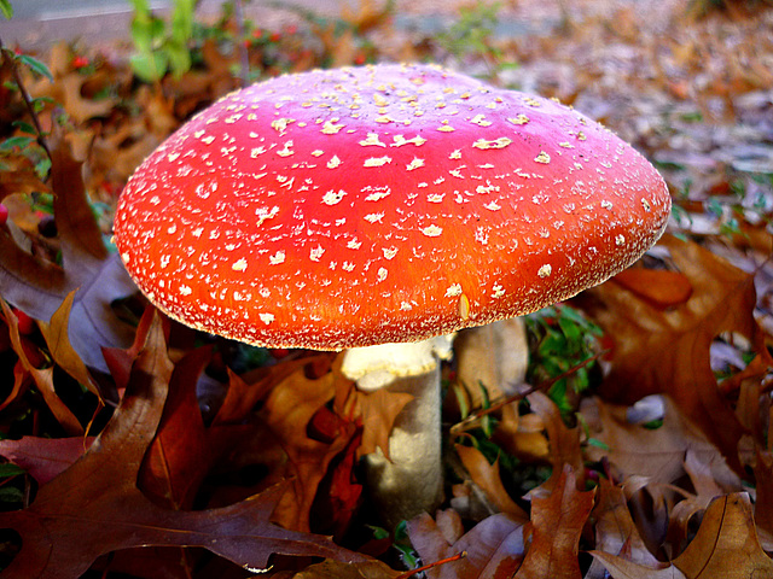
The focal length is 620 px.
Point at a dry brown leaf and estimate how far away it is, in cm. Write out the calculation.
Pixel: (680, 340)
Opposite edges: (666, 237), (733, 468)
Size in pixels = sqrt((733 - 666)**2 + (468 - 237)**2) = 241 px
True size ~ 7.0 cm
Depth = focal length * true size / size in pixels = 620 * 7.0 / 241 = 18.0 cm
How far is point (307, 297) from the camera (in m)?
0.119
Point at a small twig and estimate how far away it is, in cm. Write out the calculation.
Pixel: (521, 396)
Opposite edges: (451, 431), (608, 351)
Size in pixels = sqrt((608 - 451)**2 + (431 - 351)**2) = 176 px
True size ~ 5.4 cm
Depth = focal length * true size / size in pixels = 620 * 5.4 / 176 = 19.0 cm
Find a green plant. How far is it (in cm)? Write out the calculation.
Pixel: (563, 352)
Opposite edges: (558, 304), (567, 415)
Size in pixels = sqrt((567 - 558)**2 + (415 - 304)**2) = 111 px
True size ~ 3.8 cm
Depth = focal length * true size / size in pixels = 620 * 3.8 / 111 = 21.2 cm
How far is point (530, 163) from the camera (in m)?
0.129
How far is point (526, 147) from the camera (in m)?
0.132
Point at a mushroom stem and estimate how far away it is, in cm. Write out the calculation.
Pixel: (410, 426)
Opposite edges: (402, 344), (407, 518)
Size in pixels = sqrt((407 - 402)**2 + (518 - 344)**2) = 174 px
True size ~ 5.0 cm
Depth = focal length * true size / size in pixels = 620 * 5.0 / 174 = 17.8 cm
